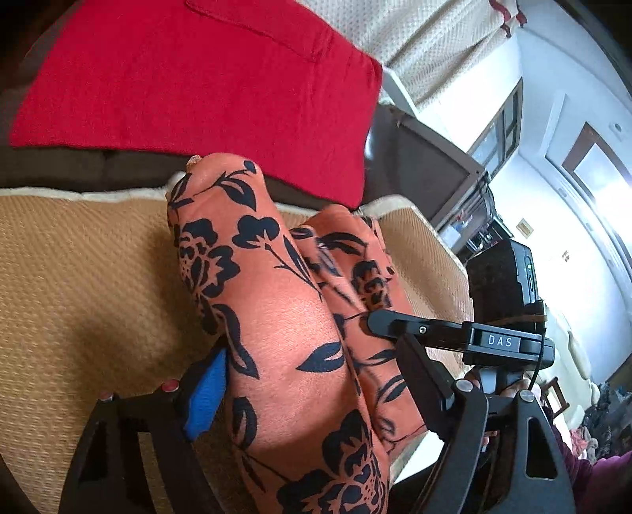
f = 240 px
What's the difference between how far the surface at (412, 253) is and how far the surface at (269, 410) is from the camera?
About 58.7 cm.
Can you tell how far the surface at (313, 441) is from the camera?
About 9.6 cm.
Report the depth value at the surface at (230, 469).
About 12.6 cm.
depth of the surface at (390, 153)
About 95.2 cm.
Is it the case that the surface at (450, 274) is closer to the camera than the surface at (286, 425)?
No.
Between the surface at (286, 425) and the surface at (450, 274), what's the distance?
About 68.9 cm.
